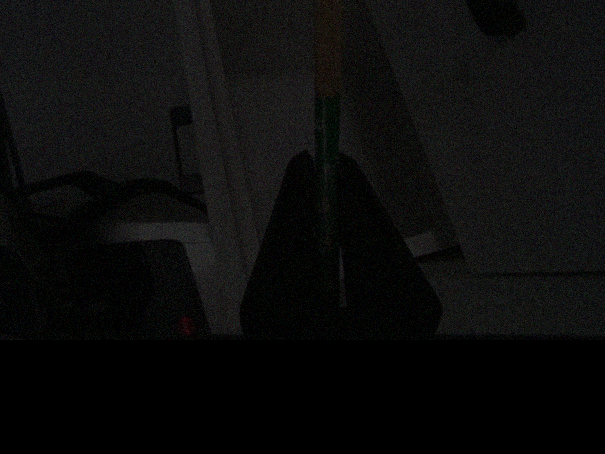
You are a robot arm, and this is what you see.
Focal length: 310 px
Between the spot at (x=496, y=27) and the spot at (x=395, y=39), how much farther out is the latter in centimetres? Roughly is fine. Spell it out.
Eleven centimetres
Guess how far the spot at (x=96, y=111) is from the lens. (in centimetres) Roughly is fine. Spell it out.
Seventy-six centimetres
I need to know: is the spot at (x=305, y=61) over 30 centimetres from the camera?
Yes
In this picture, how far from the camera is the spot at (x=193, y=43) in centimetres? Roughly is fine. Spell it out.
Twenty-five centimetres
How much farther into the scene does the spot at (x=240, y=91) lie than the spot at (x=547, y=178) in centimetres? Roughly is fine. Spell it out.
Twenty-seven centimetres
